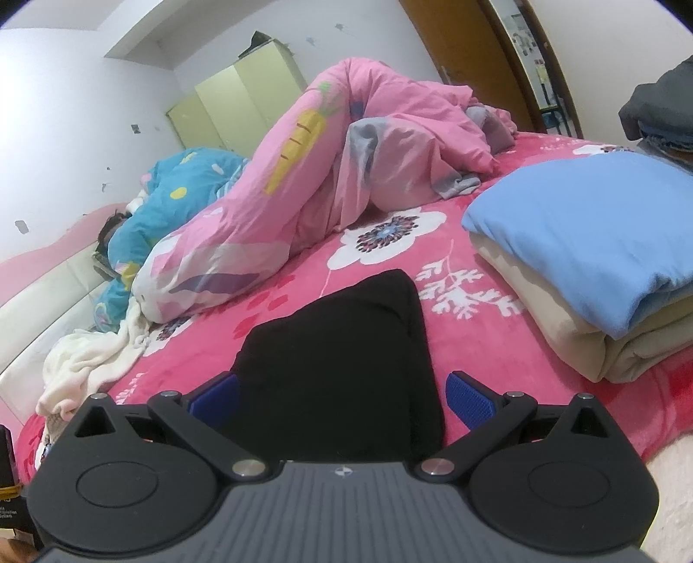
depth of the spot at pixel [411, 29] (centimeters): 182.8
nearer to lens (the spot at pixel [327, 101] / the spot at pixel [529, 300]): spot at pixel [529, 300]
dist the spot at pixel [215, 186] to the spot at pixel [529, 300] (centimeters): 103.2
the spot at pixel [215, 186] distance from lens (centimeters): 98.4
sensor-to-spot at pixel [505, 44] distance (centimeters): 175.1
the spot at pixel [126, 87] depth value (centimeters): 163.2
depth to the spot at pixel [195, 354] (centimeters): 53.9
